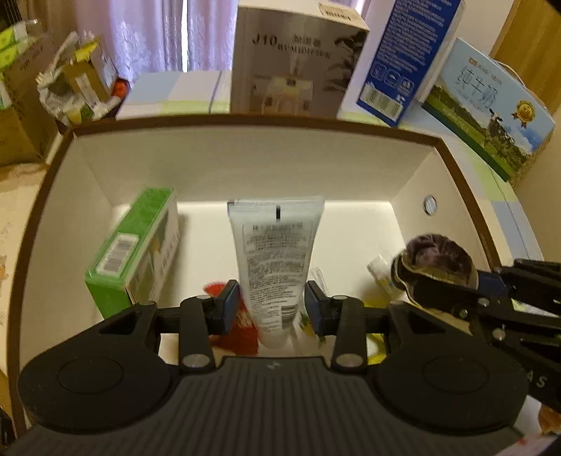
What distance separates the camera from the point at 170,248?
213 millimetres

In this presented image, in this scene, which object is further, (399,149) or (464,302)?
(399,149)

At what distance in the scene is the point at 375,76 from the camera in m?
0.373

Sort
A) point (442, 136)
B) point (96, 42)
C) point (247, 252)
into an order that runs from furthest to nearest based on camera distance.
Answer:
point (96, 42) > point (442, 136) > point (247, 252)

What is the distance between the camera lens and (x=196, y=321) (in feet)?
0.266

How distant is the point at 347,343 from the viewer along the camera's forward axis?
0.222 ft

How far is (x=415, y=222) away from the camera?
0.875ft

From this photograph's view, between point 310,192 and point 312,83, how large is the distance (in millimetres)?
124

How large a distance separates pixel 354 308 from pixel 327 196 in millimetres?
209

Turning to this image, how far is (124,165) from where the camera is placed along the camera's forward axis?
200mm

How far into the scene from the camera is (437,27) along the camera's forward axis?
243 millimetres

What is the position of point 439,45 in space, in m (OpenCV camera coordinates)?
(0.247, -0.264, 0.261)

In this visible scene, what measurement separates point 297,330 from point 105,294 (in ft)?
0.507

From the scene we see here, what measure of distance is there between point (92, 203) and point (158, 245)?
9.3cm

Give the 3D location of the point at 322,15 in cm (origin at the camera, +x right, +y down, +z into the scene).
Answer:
(4.7, -20.1, 19.2)

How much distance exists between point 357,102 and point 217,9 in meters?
0.985

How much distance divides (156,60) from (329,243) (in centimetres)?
136.4

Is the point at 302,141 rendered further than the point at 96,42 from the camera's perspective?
No

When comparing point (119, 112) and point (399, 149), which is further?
point (119, 112)

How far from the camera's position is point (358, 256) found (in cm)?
26.8

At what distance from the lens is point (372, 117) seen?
42.1 centimetres

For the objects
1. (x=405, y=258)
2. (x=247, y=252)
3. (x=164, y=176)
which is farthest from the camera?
(x=164, y=176)

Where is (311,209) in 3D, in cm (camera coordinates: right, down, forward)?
(1.7, -0.6, 11.7)
